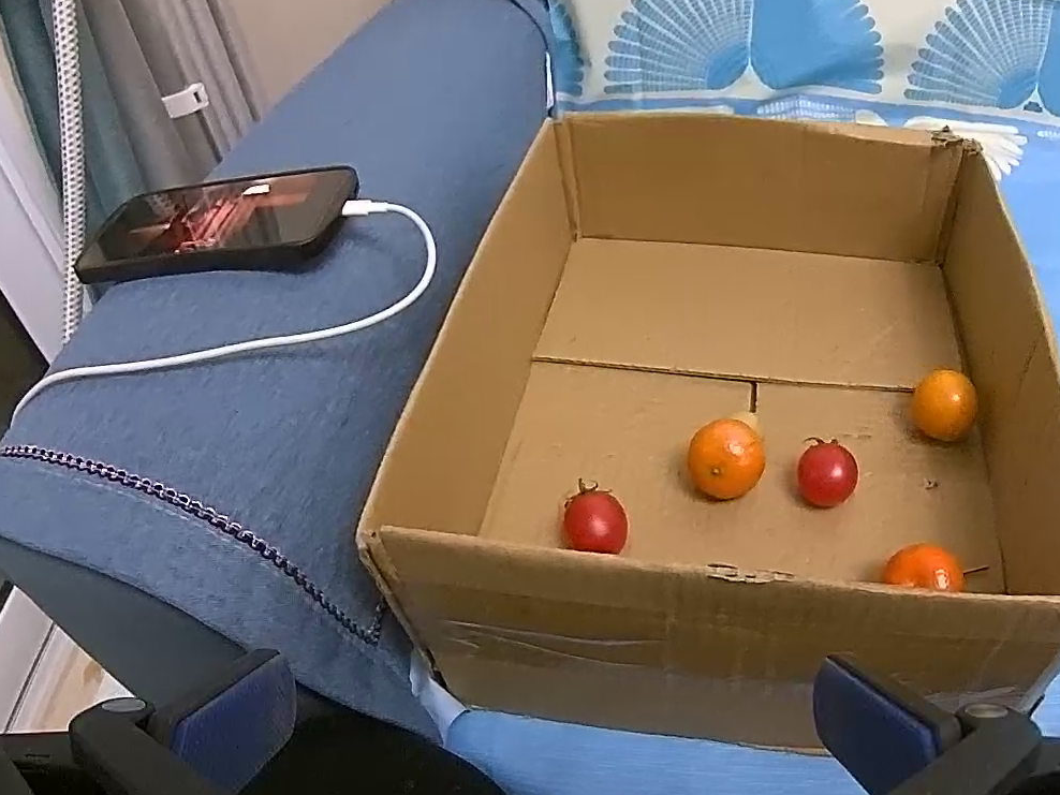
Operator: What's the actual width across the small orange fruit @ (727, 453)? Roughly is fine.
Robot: 4 cm
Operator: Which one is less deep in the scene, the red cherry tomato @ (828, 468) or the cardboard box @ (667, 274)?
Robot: The red cherry tomato
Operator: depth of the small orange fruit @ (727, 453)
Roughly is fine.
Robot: 39 cm
